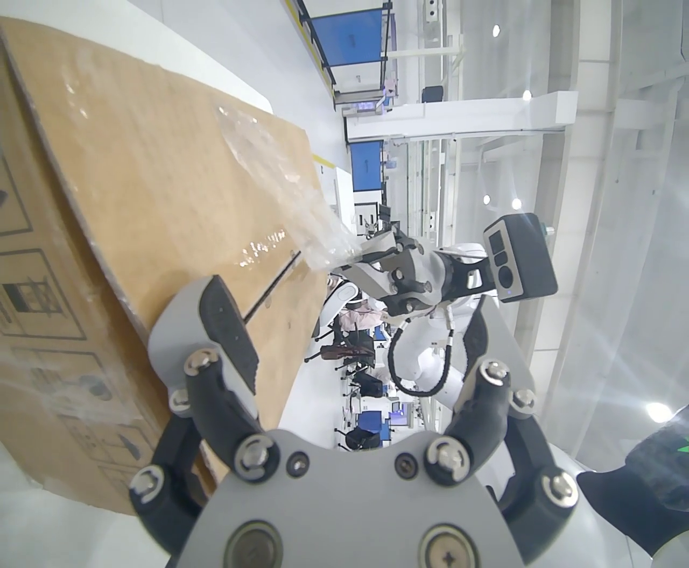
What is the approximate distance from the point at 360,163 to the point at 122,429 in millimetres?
6810

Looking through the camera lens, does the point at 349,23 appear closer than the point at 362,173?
Yes

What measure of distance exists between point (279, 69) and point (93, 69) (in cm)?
309.4

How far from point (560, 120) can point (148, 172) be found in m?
5.568

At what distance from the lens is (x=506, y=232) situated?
19.1 centimetres

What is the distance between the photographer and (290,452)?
6.1 cm

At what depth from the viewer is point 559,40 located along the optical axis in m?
3.588

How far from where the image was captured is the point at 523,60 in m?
4.181

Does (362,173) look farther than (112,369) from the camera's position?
Yes

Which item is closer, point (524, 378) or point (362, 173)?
point (524, 378)

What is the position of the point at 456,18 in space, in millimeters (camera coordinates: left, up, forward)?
(-1965, 5043, 4472)

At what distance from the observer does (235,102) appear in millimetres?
154

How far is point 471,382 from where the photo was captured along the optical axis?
7.8cm

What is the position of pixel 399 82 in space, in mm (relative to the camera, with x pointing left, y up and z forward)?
(-996, 4279, 5279)

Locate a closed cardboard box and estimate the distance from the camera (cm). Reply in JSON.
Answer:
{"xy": [134, 189], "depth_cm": 8.5}

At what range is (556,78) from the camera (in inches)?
150.75

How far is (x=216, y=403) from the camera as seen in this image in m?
0.068

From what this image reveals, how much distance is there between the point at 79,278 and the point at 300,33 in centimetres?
421.4
